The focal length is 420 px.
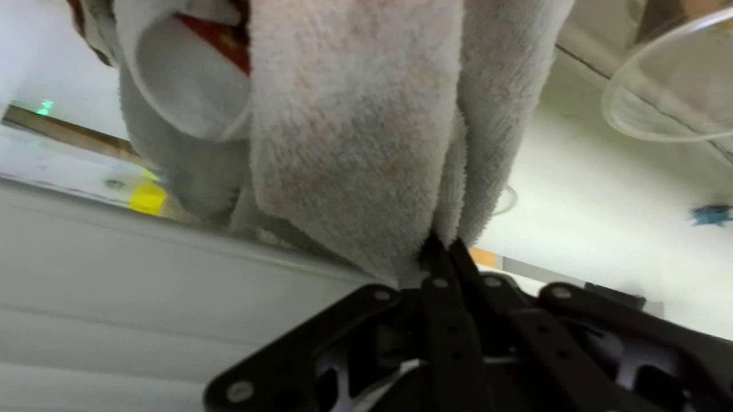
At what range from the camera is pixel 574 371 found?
0.08 m

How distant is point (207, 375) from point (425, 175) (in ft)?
0.33

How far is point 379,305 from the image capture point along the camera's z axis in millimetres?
114

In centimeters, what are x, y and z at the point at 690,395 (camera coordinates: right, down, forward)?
(7.2, 4.2, 9.4)

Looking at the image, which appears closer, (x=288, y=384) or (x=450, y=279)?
(x=288, y=384)

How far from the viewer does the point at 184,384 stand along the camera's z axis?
143mm

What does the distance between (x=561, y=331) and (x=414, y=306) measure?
41mm

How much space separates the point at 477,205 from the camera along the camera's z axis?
0.506 feet

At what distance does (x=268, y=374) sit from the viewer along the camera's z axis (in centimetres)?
8.9

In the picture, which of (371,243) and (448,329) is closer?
(448,329)

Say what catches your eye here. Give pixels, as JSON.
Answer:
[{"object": "clear tub", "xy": [641, 135]}, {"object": "towel", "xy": [355, 114]}]

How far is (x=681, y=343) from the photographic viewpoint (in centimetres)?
9.8

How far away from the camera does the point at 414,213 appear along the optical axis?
0.486 ft

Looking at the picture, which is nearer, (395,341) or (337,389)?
(337,389)

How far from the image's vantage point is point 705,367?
9.1 centimetres

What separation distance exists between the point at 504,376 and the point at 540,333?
0.044ft

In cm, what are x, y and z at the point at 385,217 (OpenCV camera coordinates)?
(0.6, 0.3, 15.0)

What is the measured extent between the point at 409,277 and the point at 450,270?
0.114 feet
